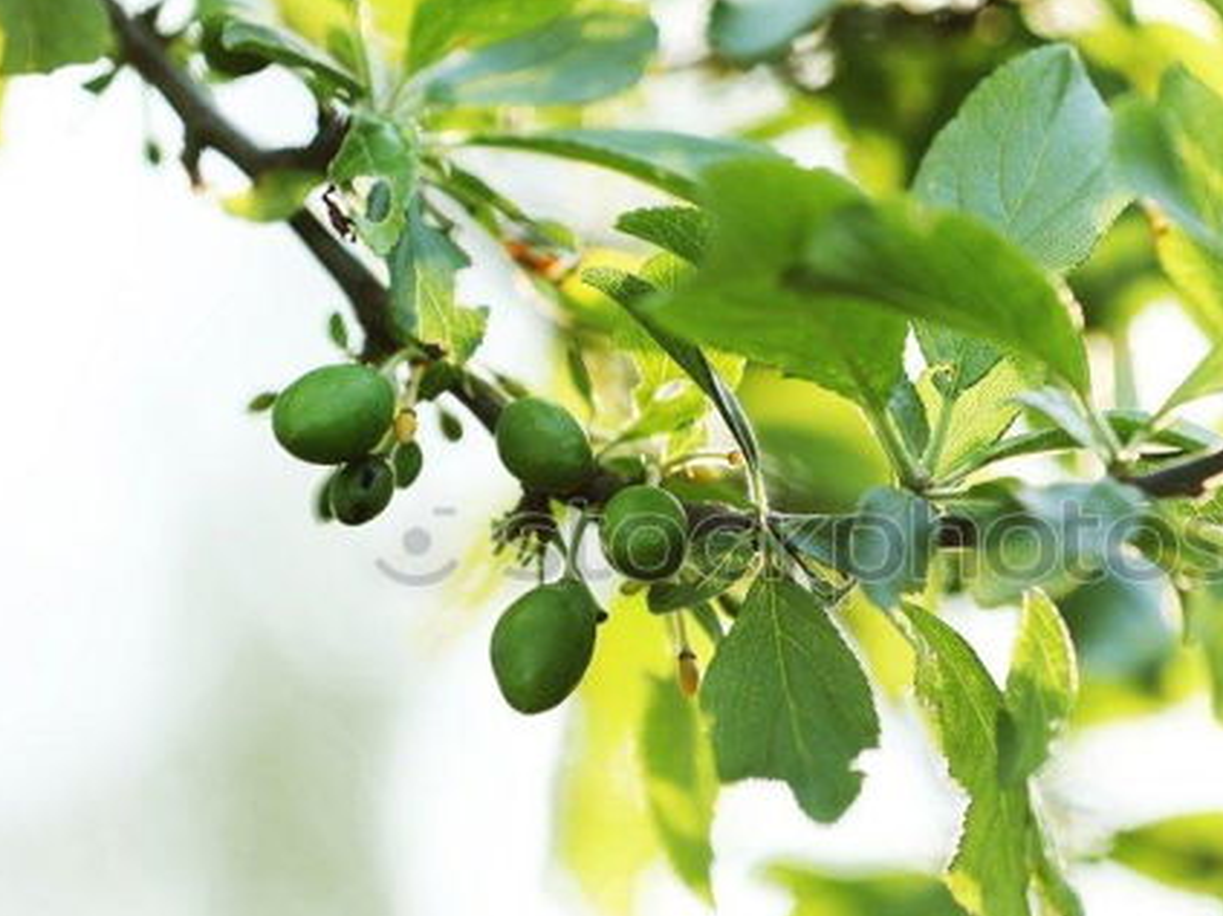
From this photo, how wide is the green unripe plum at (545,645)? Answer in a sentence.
I'd estimate 1.3 cm.

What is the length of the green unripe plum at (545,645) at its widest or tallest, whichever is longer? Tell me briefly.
About 1.9 cm.

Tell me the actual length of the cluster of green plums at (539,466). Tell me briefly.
About 5.7 cm.

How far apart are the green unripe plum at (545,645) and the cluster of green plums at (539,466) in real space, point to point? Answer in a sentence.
I'd say 2.4 cm.

